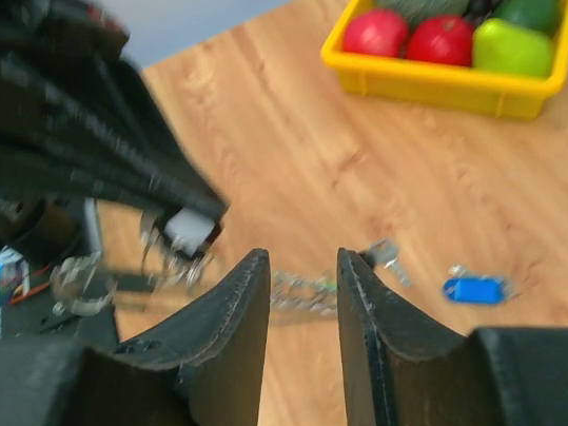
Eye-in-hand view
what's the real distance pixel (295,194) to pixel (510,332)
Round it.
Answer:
The distance is about 0.45 metres.
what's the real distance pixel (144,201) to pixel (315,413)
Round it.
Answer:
The distance is about 0.26 metres.
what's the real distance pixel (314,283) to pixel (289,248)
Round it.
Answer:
The distance is about 0.05 metres.
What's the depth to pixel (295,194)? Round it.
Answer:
Roughly 0.48 metres from the viewpoint.
